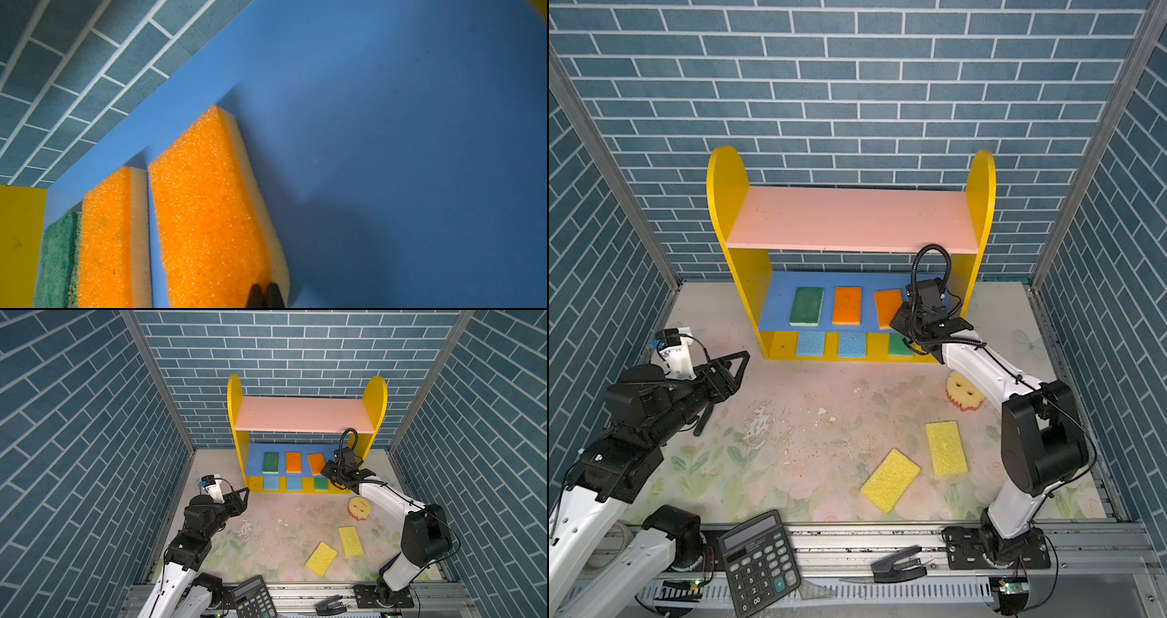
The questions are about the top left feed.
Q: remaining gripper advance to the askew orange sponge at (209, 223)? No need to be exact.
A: approx. 3 cm
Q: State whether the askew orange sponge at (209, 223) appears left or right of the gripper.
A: left
